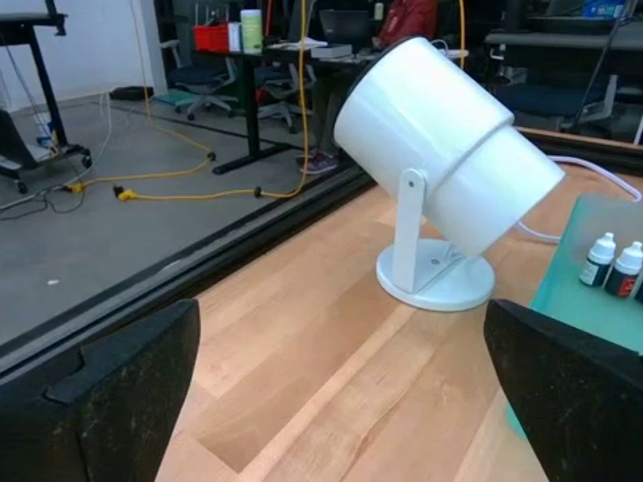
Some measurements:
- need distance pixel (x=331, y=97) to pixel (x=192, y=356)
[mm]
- Best guess: 2202 millimetres.
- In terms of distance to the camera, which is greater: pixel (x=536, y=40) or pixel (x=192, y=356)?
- Farther: pixel (x=536, y=40)
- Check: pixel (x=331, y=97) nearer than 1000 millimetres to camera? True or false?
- False
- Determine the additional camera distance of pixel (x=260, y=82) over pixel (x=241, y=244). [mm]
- Close to 2530 millimetres.
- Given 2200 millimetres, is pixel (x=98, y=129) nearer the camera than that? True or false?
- False
